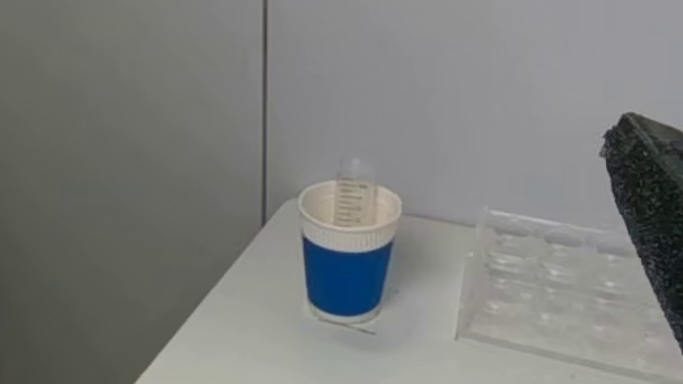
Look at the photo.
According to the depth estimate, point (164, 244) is 98.6 centimetres from the camera.
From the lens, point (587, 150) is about 75.8 centimetres away.
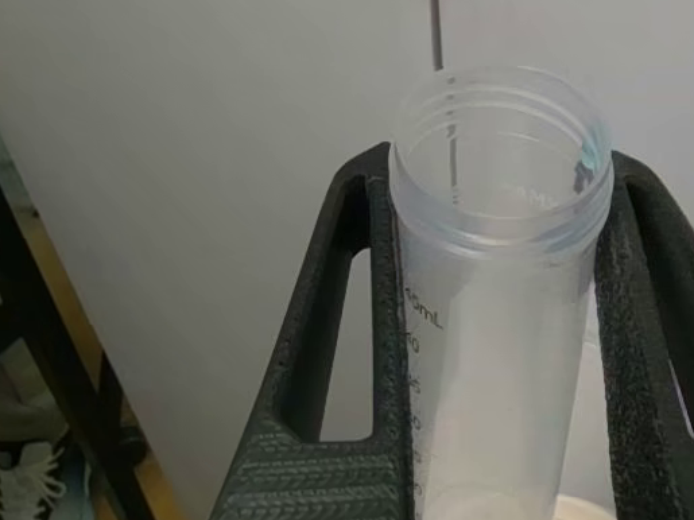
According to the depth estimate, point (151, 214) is 66.6 centimetres from the camera.
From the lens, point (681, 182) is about 32.3 centimetres away.
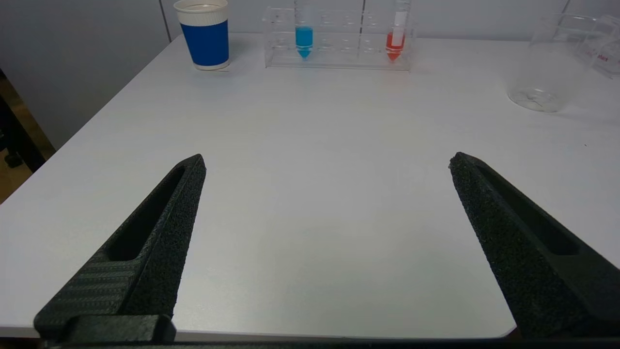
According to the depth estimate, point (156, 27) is 68.0 centimetres from the camera.
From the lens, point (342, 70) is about 51.3 centimetres away.
